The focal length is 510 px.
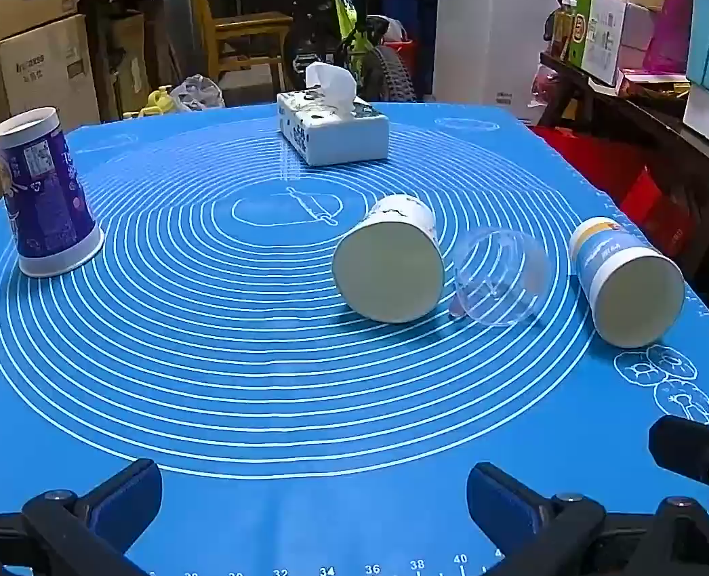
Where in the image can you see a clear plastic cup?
(502, 276)

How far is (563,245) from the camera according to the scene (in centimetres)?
41.1

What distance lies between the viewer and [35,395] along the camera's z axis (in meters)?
0.259

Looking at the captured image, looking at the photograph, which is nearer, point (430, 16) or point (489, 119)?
point (489, 119)

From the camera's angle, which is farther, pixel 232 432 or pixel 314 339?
pixel 314 339

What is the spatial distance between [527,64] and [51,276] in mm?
1518

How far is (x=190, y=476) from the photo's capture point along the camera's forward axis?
0.736ft

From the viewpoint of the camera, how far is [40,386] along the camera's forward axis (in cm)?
26.5

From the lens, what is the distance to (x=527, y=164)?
0.560 m

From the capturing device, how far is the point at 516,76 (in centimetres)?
148.0

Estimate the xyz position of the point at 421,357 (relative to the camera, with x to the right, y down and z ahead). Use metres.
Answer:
(0.040, 0.040, 0.296)

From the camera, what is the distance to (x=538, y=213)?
18.01 inches

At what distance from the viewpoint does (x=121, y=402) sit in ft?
0.851

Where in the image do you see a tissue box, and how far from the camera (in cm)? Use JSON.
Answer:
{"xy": [334, 125], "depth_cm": 49.7}

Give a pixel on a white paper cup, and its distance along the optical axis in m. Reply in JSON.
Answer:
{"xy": [390, 259], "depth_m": 0.299}

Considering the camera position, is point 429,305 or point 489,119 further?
point 489,119

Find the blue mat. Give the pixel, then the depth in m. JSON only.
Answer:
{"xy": [247, 419], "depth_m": 0.256}

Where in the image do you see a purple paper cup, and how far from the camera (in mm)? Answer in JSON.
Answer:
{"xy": [47, 195], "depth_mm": 330}

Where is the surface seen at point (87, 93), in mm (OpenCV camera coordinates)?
(-699, -547, 1160)

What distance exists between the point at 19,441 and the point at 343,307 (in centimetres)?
21.9

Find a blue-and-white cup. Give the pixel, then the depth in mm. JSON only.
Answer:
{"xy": [625, 282], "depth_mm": 285}

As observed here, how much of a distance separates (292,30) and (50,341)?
5.959 ft

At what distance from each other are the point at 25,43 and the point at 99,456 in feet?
3.482
